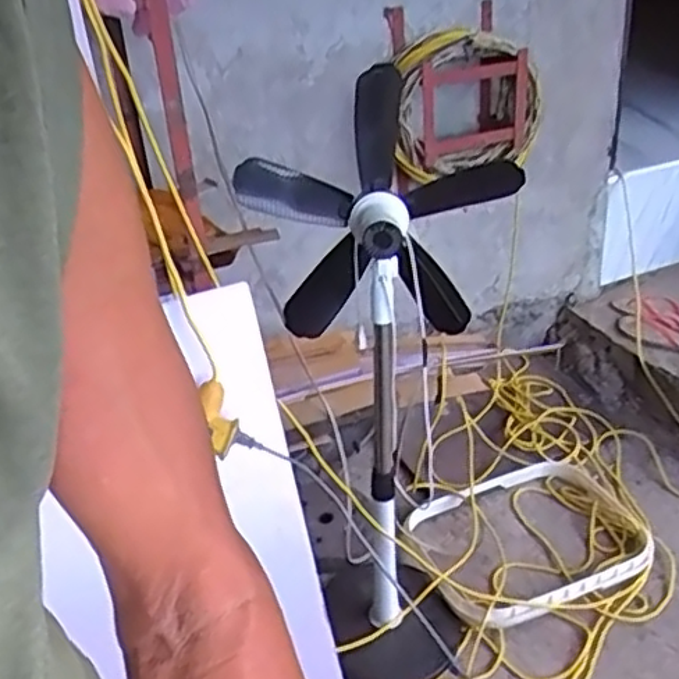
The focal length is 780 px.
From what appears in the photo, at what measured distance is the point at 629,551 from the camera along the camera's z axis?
1574 millimetres

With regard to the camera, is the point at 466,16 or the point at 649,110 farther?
the point at 649,110

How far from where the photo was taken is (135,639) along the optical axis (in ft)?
1.14

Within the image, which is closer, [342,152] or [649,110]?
[342,152]

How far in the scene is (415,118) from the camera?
148.9cm

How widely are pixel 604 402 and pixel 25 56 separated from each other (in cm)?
182.9

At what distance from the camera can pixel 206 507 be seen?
0.33 metres

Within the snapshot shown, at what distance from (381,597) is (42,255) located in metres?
1.31

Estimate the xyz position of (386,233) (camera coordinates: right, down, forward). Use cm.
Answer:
(6.1, -13.8, 101.6)

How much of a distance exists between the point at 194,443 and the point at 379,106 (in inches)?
32.15

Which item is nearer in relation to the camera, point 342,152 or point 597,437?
point 342,152

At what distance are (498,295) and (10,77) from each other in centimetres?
174.1

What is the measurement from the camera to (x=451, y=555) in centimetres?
161.0

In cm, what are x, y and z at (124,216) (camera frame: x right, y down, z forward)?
(-7.6, -4.3, 27.5)

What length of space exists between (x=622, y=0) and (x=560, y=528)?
1050mm

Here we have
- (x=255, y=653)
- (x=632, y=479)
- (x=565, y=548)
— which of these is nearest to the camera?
(x=255, y=653)

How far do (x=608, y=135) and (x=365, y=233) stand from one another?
0.87m

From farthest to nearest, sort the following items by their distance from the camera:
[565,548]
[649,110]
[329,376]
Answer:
[649,110] > [565,548] > [329,376]

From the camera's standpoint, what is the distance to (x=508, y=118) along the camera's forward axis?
1.57 meters

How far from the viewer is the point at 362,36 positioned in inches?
57.31

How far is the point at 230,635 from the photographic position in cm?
32.8

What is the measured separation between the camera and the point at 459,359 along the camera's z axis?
5.445ft

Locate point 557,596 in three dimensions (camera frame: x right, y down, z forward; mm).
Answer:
(396, 467, 1436)
